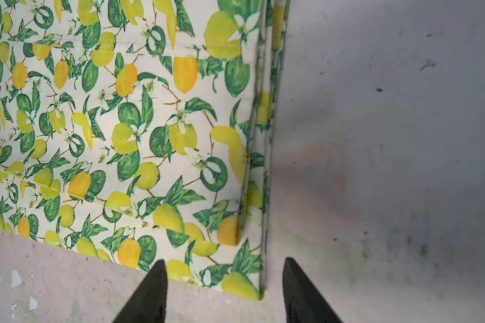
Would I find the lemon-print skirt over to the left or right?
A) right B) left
B
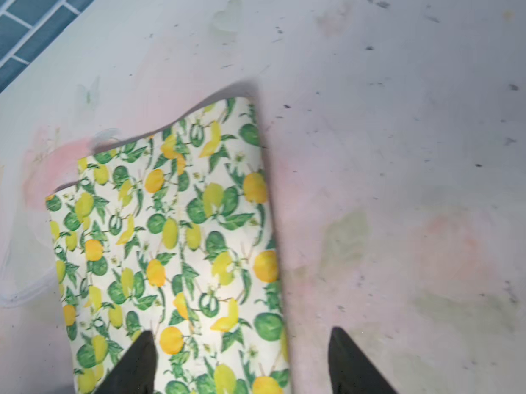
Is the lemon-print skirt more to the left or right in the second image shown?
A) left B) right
A
